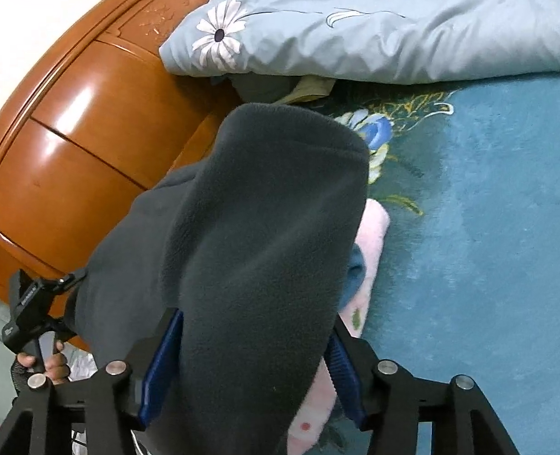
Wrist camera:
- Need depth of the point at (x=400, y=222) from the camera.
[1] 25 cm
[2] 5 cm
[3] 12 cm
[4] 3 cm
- [1]
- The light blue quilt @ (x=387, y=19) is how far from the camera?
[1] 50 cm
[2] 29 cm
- [2]
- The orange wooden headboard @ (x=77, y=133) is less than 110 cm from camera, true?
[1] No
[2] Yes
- [2]
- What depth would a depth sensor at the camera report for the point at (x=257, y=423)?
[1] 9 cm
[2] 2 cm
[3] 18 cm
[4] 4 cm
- [1]
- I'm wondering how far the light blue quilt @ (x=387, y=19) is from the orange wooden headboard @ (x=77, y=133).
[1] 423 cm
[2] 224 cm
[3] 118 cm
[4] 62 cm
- [4]
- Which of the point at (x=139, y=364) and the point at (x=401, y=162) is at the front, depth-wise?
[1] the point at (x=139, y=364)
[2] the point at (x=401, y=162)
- [1]
